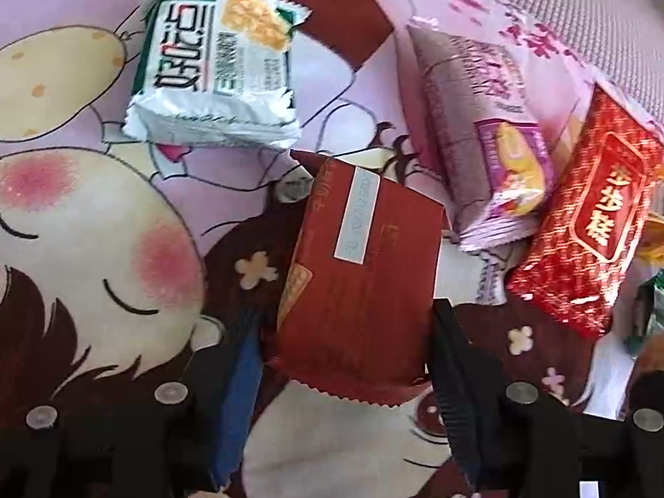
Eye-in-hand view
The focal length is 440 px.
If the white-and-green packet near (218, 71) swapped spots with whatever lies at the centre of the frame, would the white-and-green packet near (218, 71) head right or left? Right
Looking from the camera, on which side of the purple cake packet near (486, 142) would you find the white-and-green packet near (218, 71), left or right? Left
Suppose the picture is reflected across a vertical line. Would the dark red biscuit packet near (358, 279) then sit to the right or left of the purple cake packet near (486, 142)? Right
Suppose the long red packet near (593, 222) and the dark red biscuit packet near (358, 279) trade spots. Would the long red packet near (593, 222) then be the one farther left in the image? Yes
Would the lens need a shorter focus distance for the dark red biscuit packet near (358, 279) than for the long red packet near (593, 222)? Yes
